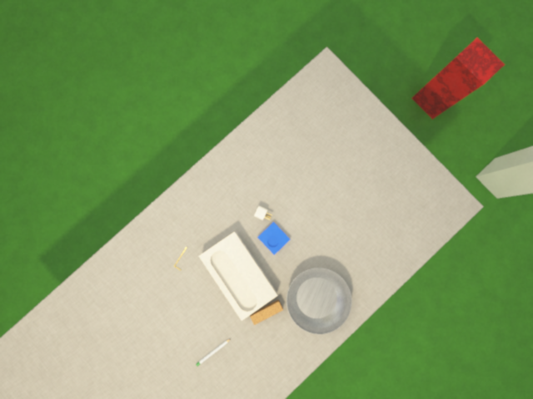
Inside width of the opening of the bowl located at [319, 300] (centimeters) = 16.3
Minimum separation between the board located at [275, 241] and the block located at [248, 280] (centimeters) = 3.9
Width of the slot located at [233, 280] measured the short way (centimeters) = 4.8
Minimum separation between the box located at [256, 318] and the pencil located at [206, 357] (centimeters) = 7.4
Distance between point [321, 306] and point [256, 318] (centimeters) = 17.6
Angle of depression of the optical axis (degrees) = 85
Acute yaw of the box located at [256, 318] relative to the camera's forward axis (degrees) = 62
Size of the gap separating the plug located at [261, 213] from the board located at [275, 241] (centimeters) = 1.0
